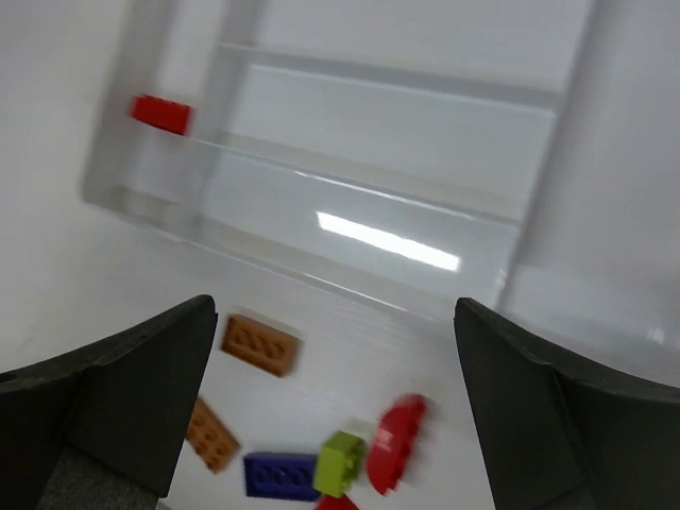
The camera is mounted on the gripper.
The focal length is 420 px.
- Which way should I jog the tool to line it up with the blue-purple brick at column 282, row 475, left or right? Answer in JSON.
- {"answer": "left"}
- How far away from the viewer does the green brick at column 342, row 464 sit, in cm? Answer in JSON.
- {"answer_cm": 28.6}
